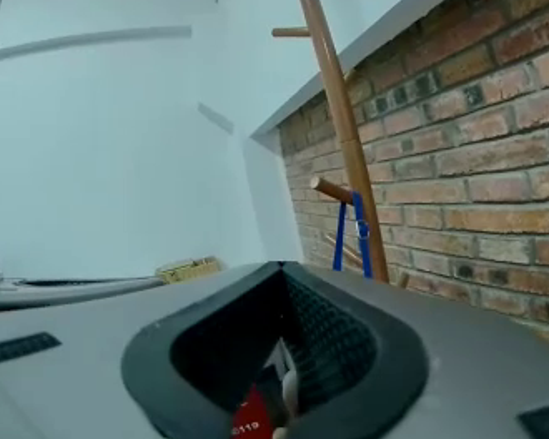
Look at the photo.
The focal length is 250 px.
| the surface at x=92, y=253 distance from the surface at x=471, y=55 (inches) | 60 |
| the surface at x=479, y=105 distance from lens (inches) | 13 |
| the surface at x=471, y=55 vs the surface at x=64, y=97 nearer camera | surface at x=471, y=55 |
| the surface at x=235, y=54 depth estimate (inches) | 41 |
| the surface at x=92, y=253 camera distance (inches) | 43 |
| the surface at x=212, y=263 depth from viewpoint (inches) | 49 |
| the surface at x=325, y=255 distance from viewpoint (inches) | 43 |
